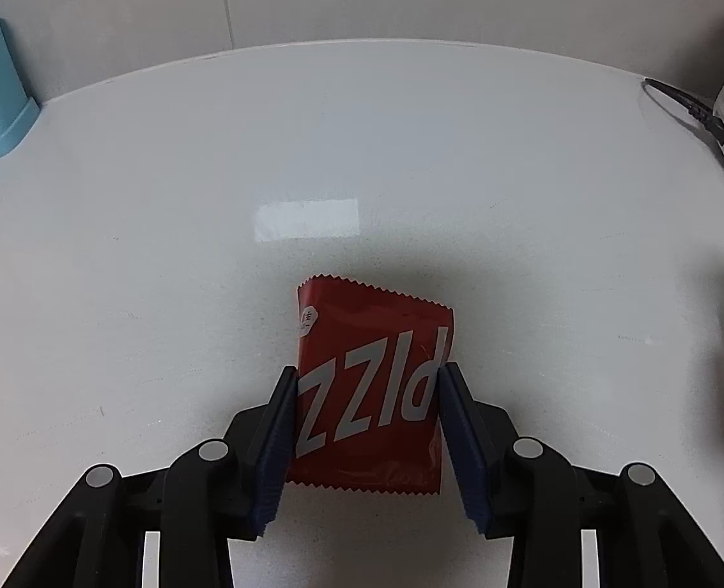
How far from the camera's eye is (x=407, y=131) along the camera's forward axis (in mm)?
231

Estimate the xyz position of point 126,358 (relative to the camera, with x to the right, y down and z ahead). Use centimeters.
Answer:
(-10.8, 3.0, 15.7)

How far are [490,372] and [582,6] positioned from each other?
1.163 feet

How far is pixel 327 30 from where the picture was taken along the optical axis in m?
0.288

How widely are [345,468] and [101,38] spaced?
0.397 m

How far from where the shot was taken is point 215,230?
0.192m

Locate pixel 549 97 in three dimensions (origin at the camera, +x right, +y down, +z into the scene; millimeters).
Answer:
(152, -159, 264)

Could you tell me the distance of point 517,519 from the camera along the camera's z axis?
6.4cm

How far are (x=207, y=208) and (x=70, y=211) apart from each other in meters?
0.109

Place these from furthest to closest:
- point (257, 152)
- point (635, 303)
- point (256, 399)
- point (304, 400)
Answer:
point (257, 152), point (635, 303), point (256, 399), point (304, 400)

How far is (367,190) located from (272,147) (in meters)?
0.069

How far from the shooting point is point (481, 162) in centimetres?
21.9

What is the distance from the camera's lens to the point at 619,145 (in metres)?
0.239

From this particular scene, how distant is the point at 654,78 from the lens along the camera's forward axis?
309 mm

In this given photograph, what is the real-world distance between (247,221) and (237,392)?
0.089 m

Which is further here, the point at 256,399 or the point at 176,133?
the point at 176,133

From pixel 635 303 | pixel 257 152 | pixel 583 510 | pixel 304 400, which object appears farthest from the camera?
pixel 257 152

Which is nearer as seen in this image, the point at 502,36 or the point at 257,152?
the point at 257,152

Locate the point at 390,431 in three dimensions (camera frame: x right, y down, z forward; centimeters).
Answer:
(0.8, 4.1, 11.3)

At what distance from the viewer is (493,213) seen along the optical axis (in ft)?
0.651

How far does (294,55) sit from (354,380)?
290 millimetres

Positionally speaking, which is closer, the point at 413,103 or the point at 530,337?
the point at 530,337

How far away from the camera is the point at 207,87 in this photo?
265 millimetres
